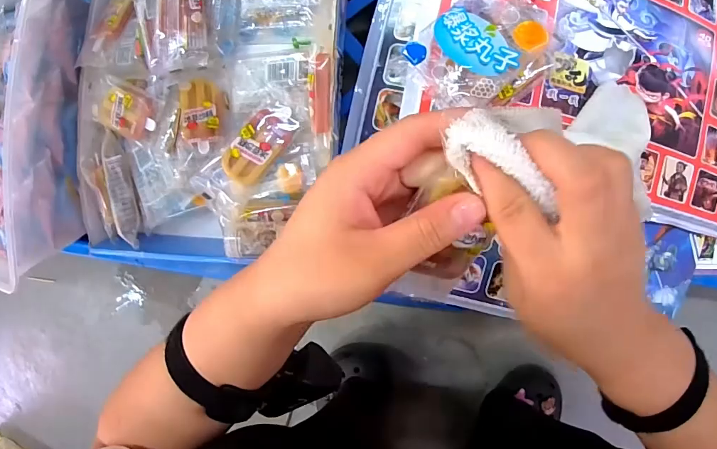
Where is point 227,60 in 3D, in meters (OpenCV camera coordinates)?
(-0.123, -0.151, 0.370)

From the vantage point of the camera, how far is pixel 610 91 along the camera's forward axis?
28.6 cm

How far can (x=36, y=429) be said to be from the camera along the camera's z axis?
767 millimetres

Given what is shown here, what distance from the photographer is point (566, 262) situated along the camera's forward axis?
0.547 ft

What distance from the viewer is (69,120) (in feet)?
1.244

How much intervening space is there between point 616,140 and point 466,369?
38.3 cm

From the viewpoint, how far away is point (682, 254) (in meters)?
0.336

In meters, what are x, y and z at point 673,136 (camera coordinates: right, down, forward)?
(0.258, -0.081, 0.291)

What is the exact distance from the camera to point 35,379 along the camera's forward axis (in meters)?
0.710

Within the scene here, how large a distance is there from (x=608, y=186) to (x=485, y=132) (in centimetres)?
5.4

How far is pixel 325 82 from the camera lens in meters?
0.320

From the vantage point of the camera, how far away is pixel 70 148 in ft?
1.264

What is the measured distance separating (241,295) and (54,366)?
77.0cm

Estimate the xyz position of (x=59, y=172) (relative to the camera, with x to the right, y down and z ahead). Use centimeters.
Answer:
(-31.6, -6.1, 37.9)

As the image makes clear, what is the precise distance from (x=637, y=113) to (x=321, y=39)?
0.252 m

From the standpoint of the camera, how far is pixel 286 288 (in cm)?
19.6
